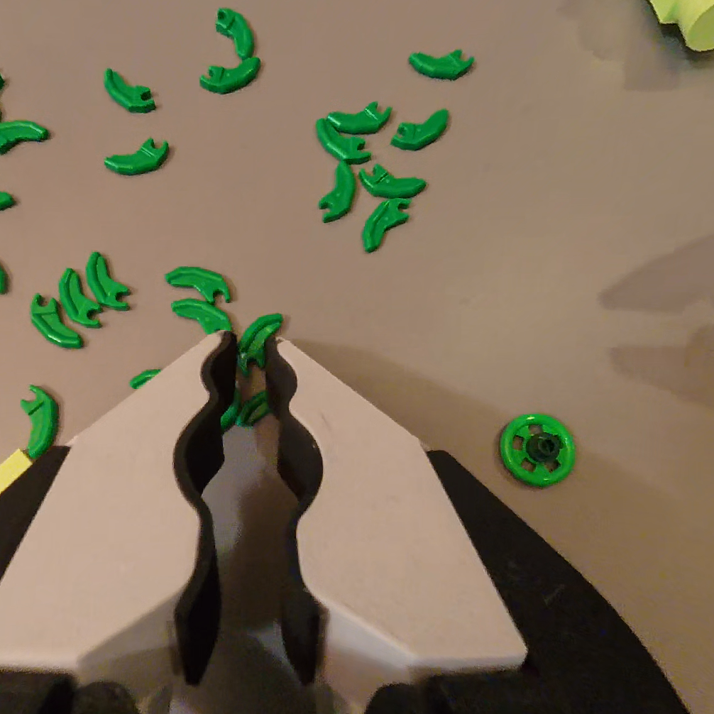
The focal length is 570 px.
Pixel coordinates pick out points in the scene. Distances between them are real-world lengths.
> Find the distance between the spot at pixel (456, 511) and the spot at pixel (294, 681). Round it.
Approx. 8 cm
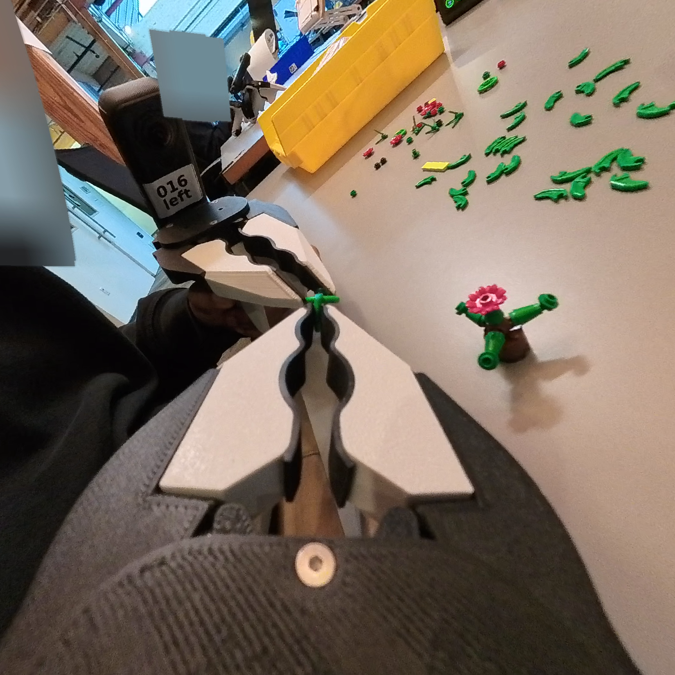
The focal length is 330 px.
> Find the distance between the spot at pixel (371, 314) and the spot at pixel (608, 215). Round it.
Approx. 13 cm
